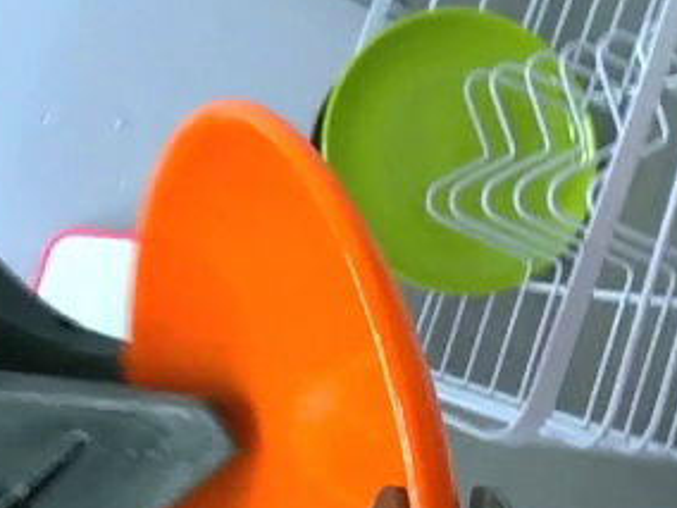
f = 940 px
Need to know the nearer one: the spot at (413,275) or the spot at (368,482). The spot at (368,482).
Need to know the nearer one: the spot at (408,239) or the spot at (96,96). The spot at (408,239).
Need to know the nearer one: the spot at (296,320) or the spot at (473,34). The spot at (296,320).
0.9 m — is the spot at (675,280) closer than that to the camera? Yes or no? Yes.
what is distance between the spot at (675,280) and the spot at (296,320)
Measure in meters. Roughly 0.29 m.
